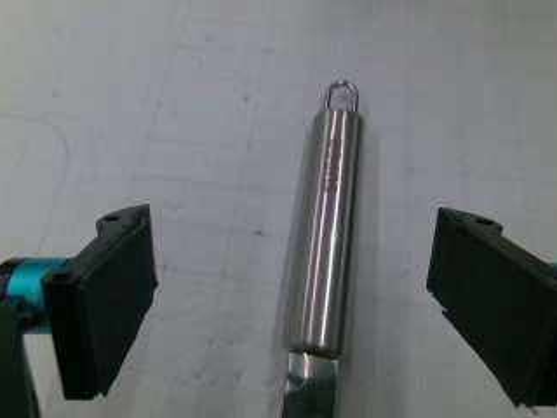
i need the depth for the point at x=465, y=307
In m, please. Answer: About 0.091 metres
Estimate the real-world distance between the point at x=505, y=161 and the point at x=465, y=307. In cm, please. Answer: About 10.6 centimetres
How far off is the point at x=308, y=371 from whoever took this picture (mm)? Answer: About 122 millimetres
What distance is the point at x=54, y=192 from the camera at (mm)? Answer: About 163 millimetres
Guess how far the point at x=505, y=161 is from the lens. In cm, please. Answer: About 17.1 centimetres
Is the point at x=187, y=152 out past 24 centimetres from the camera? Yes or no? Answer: No
